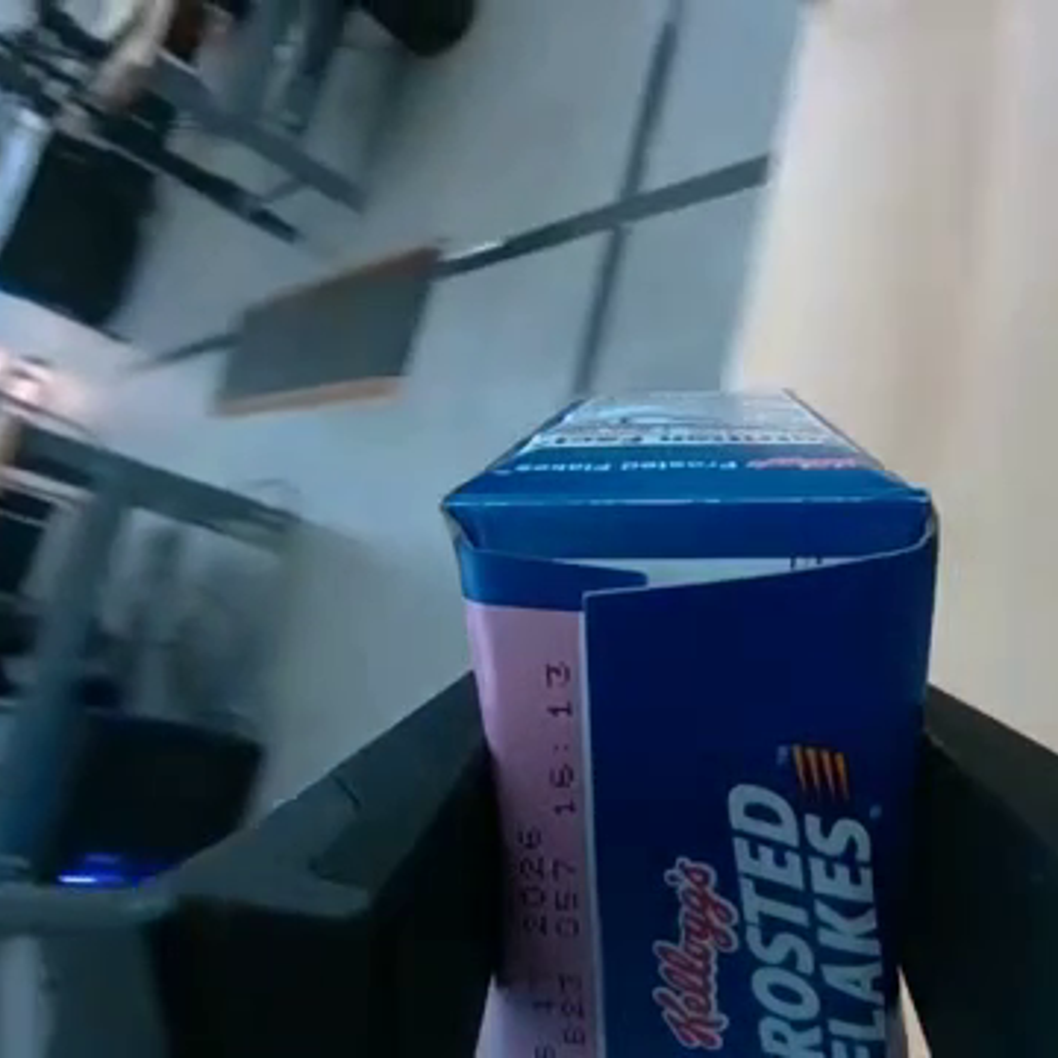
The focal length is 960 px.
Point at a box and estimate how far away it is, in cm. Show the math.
Location: (697, 548)
Edges: (486, 725), (918, 725)
Span in pixels = 918 - 486 = 432 px
Real span ≈ 3.5 cm
Distance from the camera = focal length * real span / span in pixels = 960 * 3.5 / 432 = 7.8 cm
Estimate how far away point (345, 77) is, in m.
3.569
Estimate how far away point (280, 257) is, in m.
3.787
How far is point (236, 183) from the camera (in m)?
3.577
